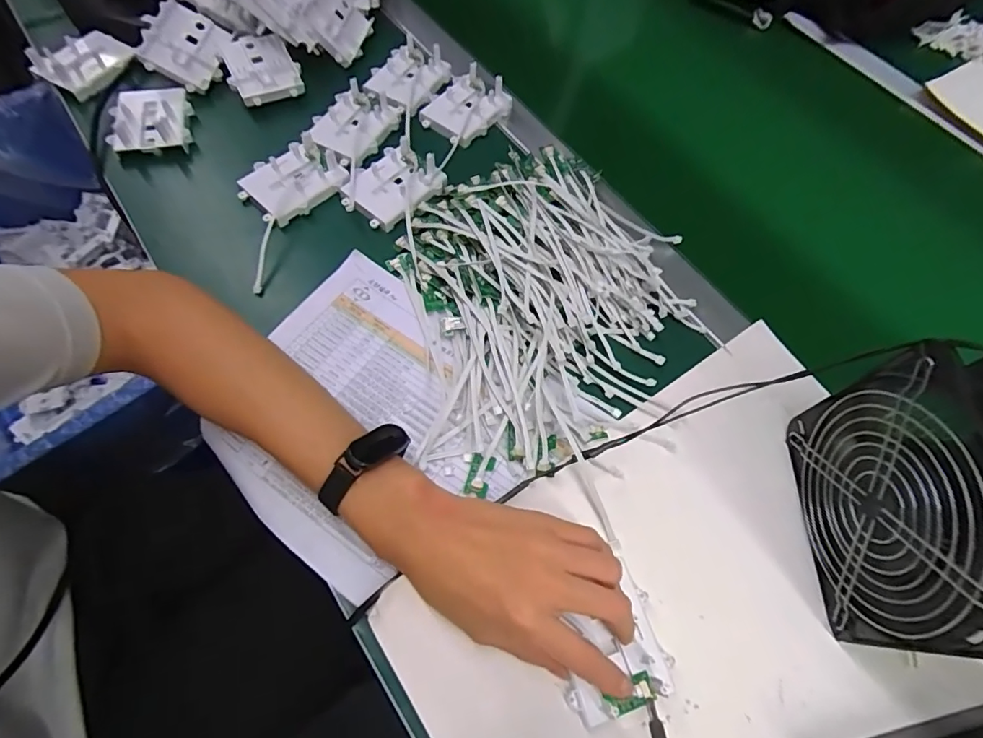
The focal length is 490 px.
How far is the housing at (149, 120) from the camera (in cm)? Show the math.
Edges: (105, 139), (193, 139)
Physical size ≈ 8.4 cm
Apparent size = 193 - 105 = 88 px
Distance from the camera = focal length × physical size / apparent size = 490 × 8.4 / 88 = 46.8 cm
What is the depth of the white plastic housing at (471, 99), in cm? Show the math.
Edges: (434, 130), (501, 76)
Physical size ≈ 9.0 cm
Apparent size = √((501 - 434)² + (130 - 76)²) = 86 px
Distance from the camera = focal length × physical size / apparent size = 490 × 9.0 / 86 = 51.3 cm
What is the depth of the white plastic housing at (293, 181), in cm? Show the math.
Edges: (259, 205), (333, 152)
Physical size ≈ 8.2 cm
Apparent size = √((333 - 259)² + (205 - 152)²) = 91 px
Distance from the camera = focal length × physical size / apparent size = 490 × 8.2 / 91 = 44.2 cm
